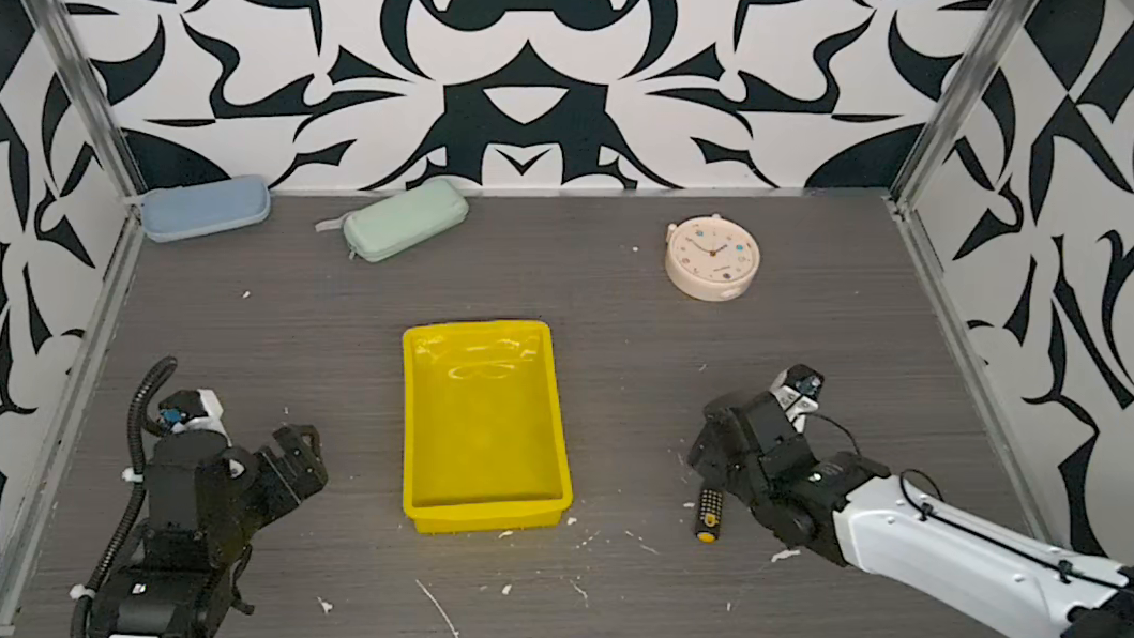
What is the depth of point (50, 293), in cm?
101.3
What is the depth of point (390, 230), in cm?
116.8
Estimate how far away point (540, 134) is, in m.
1.203
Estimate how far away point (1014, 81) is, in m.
1.054
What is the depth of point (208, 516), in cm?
63.4
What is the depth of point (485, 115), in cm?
117.8
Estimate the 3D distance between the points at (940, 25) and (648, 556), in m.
0.775
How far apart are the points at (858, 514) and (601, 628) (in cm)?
34.5
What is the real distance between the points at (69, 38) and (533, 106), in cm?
61.9
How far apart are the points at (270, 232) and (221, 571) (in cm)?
65.4
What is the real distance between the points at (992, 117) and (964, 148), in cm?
6.9
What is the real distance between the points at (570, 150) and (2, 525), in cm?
89.1
